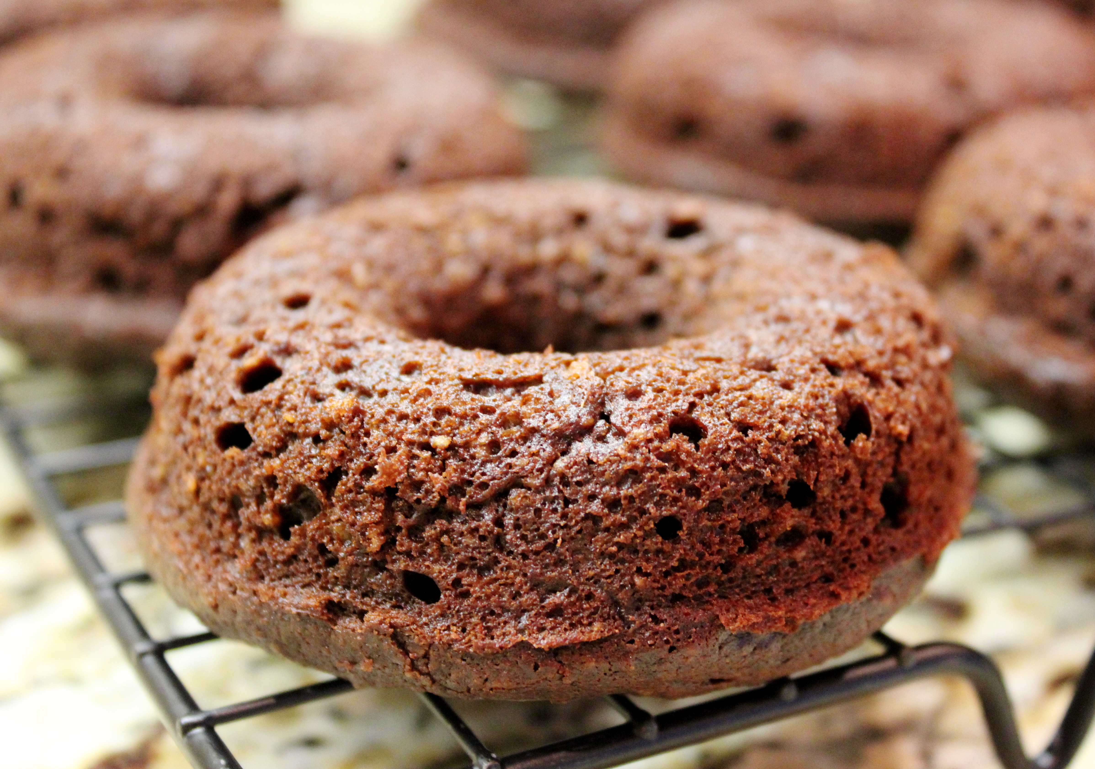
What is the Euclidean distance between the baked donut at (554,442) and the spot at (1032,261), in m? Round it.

0.08m

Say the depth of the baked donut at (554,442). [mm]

169mm

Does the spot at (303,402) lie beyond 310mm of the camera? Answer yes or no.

no

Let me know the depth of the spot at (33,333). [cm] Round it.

23cm

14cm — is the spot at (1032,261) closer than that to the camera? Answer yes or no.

no

